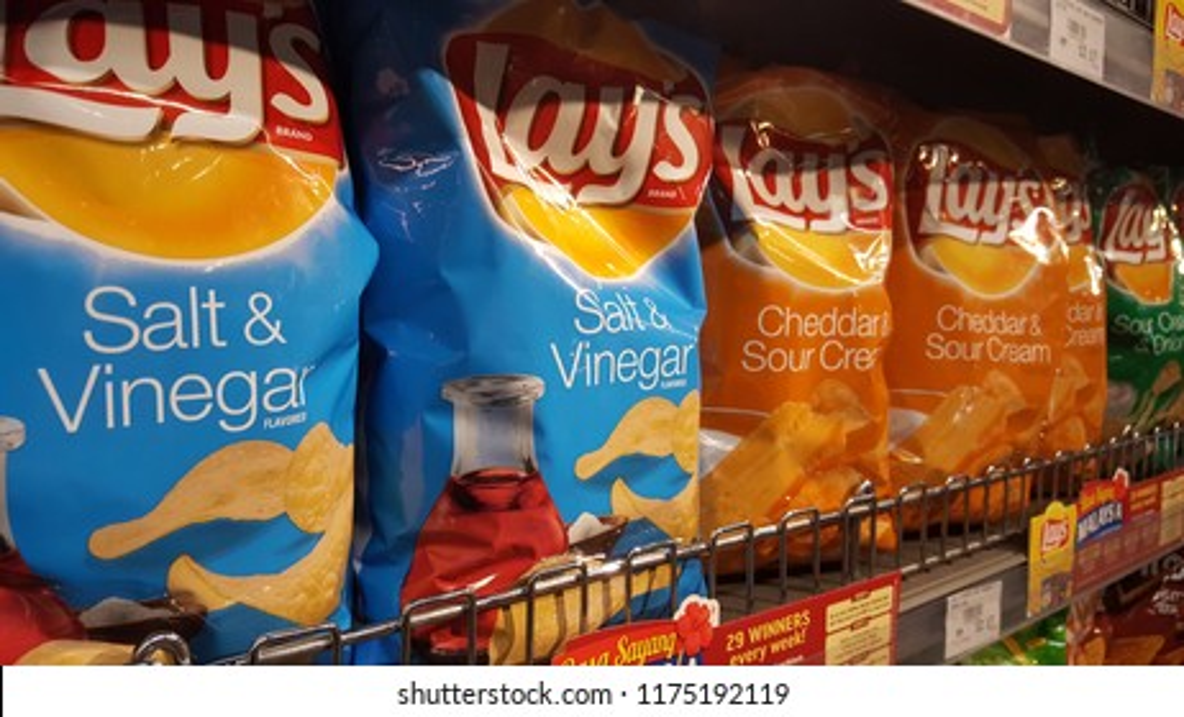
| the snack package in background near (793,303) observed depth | 92cm |
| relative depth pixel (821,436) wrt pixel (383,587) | 15cm |
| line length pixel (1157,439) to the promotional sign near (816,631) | 47cm |
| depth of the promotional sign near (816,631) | 86cm |
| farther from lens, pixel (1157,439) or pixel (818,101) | Pixel (1157,439) |
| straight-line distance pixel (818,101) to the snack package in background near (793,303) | 13cm |
